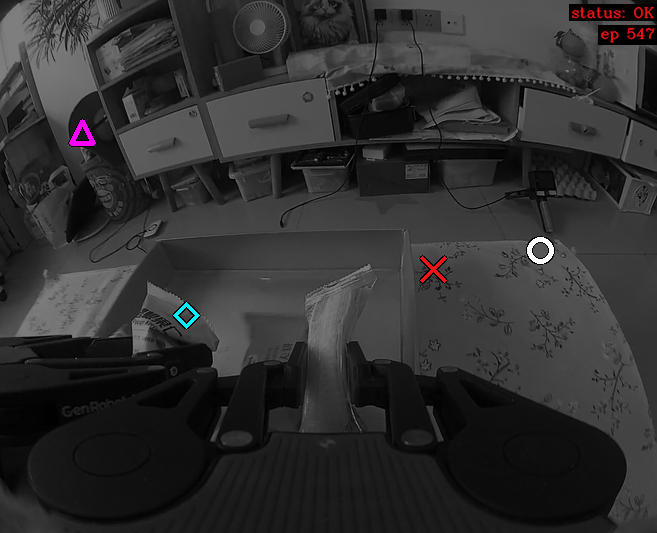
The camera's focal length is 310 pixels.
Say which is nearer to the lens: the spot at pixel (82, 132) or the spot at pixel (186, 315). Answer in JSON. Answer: {"value": "spot at pixel (186, 315)"}
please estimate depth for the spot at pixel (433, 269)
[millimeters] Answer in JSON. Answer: {"value_mm": 264}
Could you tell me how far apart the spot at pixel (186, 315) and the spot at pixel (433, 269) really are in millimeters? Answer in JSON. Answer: {"value_mm": 206}
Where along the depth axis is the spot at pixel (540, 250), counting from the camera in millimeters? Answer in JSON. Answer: {"value_mm": 260}
